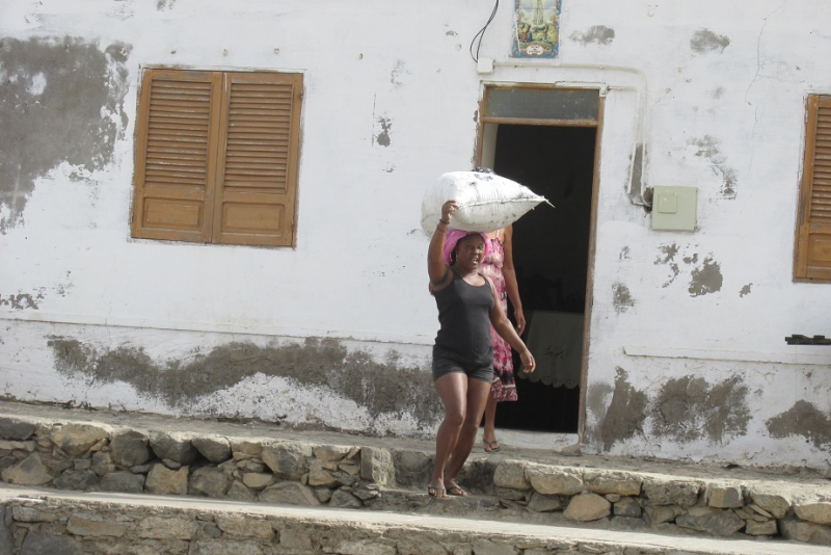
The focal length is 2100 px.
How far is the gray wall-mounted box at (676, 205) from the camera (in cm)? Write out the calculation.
Edges: (652, 208), (697, 208)
Physical size: about 29.5 cm
Size in pixels = 697 - 652 = 45 px
Depth = focal length * physical size / size in pixels = 2100 * 29.5 / 45 = 1376.7 cm
